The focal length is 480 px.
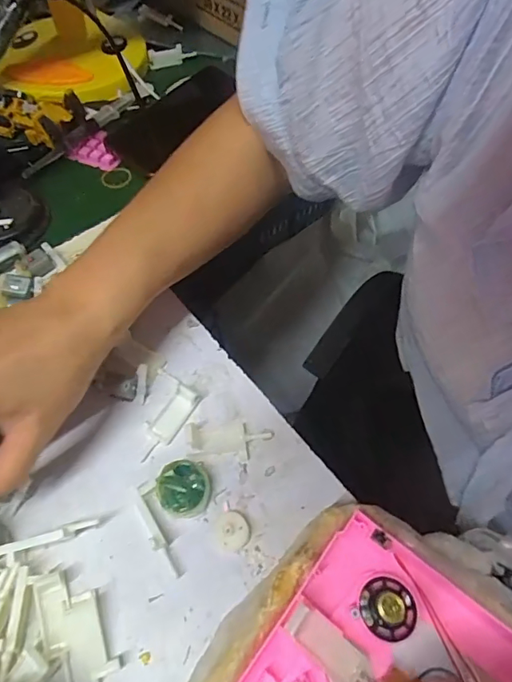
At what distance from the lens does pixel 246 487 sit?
32.5cm

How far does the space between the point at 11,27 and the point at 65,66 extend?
0.23m

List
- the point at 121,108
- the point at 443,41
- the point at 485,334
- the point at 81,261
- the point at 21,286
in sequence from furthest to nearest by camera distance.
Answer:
1. the point at 121,108
2. the point at 21,286
3. the point at 81,261
4. the point at 485,334
5. the point at 443,41

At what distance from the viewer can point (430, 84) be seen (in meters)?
0.22

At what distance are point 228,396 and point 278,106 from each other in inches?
7.98

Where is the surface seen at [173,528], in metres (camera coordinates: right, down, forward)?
(-0.053, 0.118, 0.310)

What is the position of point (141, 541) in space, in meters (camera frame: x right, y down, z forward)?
(-0.073, 0.126, 0.307)

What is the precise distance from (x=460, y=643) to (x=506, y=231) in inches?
7.90

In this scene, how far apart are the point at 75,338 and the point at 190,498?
0.12 metres

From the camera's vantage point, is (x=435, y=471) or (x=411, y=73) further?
(x=435, y=471)

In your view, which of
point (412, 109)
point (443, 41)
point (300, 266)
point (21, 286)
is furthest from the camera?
point (300, 266)

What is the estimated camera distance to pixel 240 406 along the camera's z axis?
0.35m

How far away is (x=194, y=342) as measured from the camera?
37.9 cm

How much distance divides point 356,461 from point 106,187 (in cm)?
35.9

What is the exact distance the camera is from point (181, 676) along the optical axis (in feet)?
0.89

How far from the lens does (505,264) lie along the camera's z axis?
0.23 metres

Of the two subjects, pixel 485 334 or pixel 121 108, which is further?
pixel 121 108

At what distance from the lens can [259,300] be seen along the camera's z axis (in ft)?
2.81

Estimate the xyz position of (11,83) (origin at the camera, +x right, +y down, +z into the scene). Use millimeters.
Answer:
(-280, -295, 518)

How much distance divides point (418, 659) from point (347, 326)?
0.866ft

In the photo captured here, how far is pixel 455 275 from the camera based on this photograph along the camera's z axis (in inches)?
10.35

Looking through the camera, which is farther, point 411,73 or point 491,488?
point 491,488

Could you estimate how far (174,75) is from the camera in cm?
59.5
